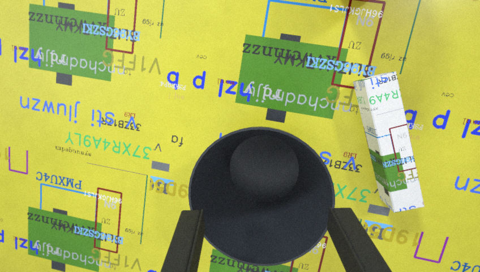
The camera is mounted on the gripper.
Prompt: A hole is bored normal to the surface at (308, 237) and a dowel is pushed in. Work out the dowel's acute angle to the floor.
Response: Approximately 8°.

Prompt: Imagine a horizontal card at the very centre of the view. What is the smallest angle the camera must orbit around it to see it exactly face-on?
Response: Approximately 12°.

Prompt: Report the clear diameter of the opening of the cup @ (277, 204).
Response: Approximately 0.08m.

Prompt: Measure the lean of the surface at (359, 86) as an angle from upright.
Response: Approximately 0°.

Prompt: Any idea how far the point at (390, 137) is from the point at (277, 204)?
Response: Approximately 0.10m.

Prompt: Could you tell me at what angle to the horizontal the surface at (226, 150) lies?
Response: Approximately 75°.

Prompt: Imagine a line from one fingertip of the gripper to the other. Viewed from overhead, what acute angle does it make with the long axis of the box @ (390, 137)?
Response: Approximately 75°.

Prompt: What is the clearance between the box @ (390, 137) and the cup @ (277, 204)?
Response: Approximately 0.04m.

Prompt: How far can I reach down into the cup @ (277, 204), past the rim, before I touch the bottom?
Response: Approximately 0.06m.

